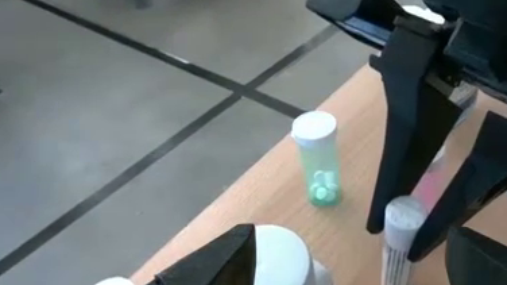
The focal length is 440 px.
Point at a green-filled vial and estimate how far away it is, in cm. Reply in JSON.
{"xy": [314, 124], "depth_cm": 26.0}
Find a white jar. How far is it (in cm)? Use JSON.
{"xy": [291, 277], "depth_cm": 16.2}
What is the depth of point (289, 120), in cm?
194.6
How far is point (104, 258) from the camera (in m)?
1.521
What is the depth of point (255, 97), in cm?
210.7
